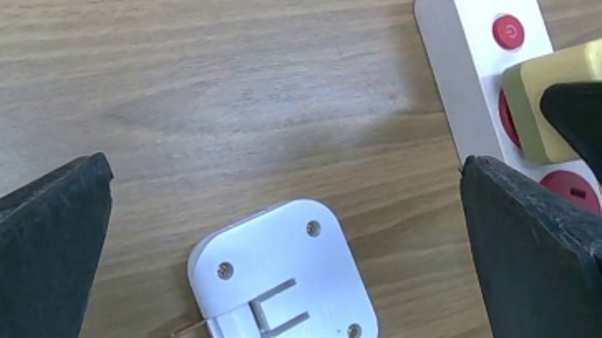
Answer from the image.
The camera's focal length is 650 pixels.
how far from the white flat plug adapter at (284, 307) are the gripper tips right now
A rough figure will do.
Something like 4 inches.

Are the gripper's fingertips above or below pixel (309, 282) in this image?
In the image, the gripper's fingertips are above pixel (309, 282).

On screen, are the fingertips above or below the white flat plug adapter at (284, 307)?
In the picture, the fingertips are above the white flat plug adapter at (284, 307).

